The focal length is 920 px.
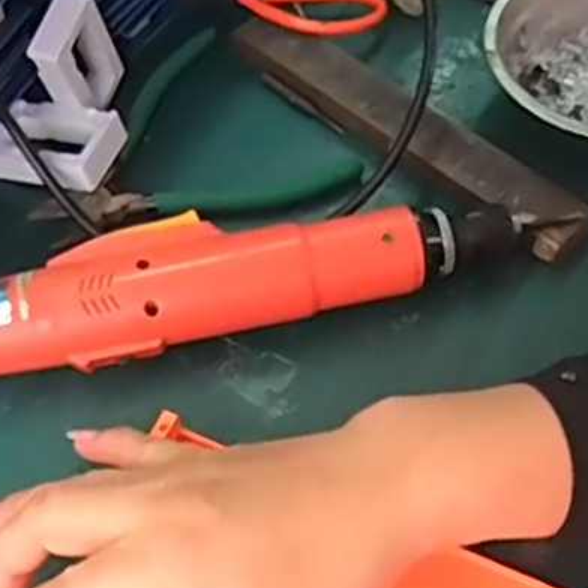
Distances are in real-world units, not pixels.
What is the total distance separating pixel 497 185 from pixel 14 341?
0.734 ft

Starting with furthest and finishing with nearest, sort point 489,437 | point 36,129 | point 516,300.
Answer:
point 36,129 > point 516,300 > point 489,437

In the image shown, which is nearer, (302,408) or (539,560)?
(539,560)

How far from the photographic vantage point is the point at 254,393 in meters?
0.385

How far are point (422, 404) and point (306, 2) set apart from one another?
28.2 cm

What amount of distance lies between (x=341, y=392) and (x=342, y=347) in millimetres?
20

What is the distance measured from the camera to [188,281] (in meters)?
0.370

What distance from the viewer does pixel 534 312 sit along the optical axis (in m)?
0.415

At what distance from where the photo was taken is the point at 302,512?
284mm

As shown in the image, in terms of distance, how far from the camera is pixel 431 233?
395 mm

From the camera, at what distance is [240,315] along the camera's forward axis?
380mm

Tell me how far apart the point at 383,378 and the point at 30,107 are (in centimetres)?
22.6

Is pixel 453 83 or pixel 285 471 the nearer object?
pixel 285 471

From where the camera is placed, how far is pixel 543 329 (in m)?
0.414

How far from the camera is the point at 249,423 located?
0.378m

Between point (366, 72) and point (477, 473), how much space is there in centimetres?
24.4

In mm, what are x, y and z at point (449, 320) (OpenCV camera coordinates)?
(69, 12, 407)

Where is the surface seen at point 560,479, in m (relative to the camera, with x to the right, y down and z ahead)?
(0.088, 0.061, 0.302)

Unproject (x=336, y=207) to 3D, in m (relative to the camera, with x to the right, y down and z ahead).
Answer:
(0.021, -0.042, 0.445)

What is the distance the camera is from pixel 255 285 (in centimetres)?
37.7

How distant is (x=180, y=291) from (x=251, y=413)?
58 mm

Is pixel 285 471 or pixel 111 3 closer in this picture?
pixel 285 471

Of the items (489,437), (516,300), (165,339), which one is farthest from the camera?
(516,300)
